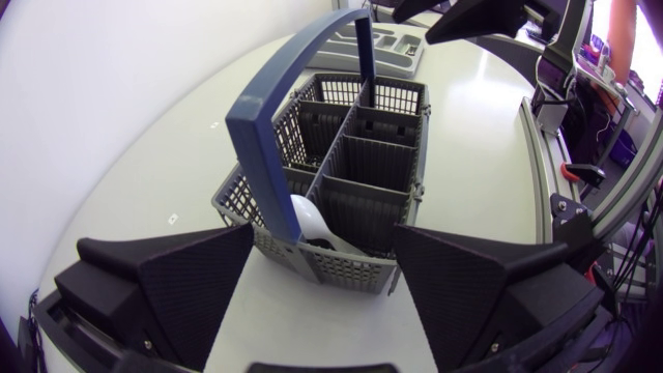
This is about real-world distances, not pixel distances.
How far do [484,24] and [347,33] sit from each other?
0.694 metres

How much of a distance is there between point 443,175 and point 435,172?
1.3 cm

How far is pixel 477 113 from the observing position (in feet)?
1.256

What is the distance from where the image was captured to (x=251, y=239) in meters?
0.104

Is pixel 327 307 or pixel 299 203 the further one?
pixel 327 307

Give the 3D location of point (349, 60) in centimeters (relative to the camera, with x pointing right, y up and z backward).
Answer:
(6.5, 25.3, -50.4)

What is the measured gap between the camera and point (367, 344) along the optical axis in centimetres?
18.1

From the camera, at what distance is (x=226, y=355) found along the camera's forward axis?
18.0 cm

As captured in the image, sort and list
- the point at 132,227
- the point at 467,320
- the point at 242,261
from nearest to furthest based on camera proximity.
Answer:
1. the point at 467,320
2. the point at 242,261
3. the point at 132,227

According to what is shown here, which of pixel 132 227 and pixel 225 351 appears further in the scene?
pixel 132 227

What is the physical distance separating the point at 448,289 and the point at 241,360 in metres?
0.240

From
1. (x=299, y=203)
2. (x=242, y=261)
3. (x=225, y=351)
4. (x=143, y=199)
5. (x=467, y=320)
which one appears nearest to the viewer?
(x=467, y=320)

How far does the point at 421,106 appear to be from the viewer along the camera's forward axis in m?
0.244

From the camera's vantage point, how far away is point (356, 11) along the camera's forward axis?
0.538 ft

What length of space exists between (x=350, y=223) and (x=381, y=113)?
0.120 meters

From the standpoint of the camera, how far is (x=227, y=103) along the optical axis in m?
0.528

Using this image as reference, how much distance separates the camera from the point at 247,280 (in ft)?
0.796

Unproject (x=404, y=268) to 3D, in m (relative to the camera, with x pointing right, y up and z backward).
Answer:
(0.036, -0.043, -0.092)

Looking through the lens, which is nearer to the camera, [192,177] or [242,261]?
[242,261]

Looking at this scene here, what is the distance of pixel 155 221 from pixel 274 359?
0.287 meters

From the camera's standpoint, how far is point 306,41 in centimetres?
11.0

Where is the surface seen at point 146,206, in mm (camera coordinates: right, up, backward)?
(-320, -69, -339)

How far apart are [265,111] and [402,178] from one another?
0.169 meters
